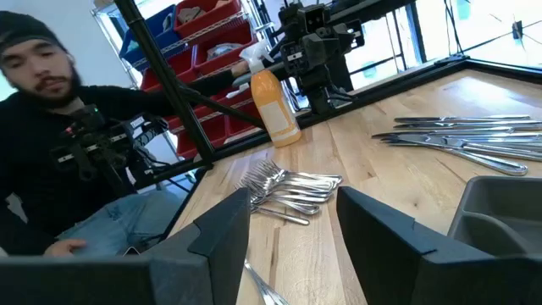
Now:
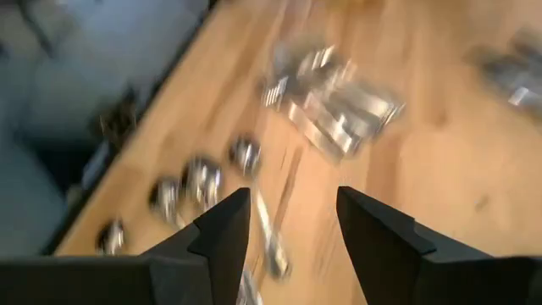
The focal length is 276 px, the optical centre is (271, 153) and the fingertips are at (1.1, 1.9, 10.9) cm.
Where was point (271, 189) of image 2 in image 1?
[261, 266]
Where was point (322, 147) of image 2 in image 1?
[294, 218]
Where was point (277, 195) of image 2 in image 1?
[267, 267]
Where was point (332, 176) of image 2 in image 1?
[306, 235]
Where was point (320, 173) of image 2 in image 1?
[296, 235]
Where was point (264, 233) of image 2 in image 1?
[263, 297]
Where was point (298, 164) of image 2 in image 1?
[278, 239]
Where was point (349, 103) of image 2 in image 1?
[304, 186]
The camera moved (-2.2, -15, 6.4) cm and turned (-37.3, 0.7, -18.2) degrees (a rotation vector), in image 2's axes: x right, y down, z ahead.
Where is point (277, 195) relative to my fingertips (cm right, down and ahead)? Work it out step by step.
In image 1: (267, 267)
Lens distortion: small
Corrected for the turn = (267, 267) rotated by (37.3, -0.7, 18.2) degrees = (258, 76)
Disparity in y = 76 - 195 = -119 px
Pixels from centre = 76 - 153 = -77 px
Depth = (focal length * move down - pixels from centre * move ahead) / disparity = (276 * (-15) - (-77) * 6.4) / (-119) = (-4140 - (-492.8)) / (-119) = -3647.2 / (-119) = 30.6 cm
Right of the camera = (x - centre x) * depth / focal length = (277 - 271) * 30.6 / 276 = 0.7 cm
Down from the camera = (y - centre y) * depth / focal length = (195 - 153) * 30.6 / 276 = 4.7 cm
Offset = (right, down, depth) - fingertips = (0.7, 4.7, 30.6) - (1.1, 1.9, 10.9) = (-0.4, 2.8, 19.7) cm
Is that point where the fingertips would close? no
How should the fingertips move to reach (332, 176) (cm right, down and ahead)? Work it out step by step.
In image 1: (306, 235)
Lens distortion: small
Corrected for the turn = (306, 235) rotated by (37.3, -0.7, 18.2) degrees = (305, 58)
Disparity in y = 58 - 176 = -118 px
Pixels from centre = 58 - 153 = -95 px
Depth = (focal length * move down - pixels from centre * move ahead) / disparity = (276 * (-15) - (-95) * 6.4) / (-118) = (-4140 - (-608)) / (-118) = -3532 / (-118) = 29.9 cm
Right of the camera = (x - centre x) * depth / focal length = (332 - 271) * 29.9 / 276 = 6.6 cm
Down from the camera = (y - centre y) * depth / focal length = (176 - 153) * 29.9 / 276 = 2.5 cm
Offset = (right, down, depth) - fingertips = (6.6, 2.5, 29.9) - (1.1, 1.9, 10.9) = (5.5, 0.6, 19.0) cm
Is that point where the fingertips would close? no
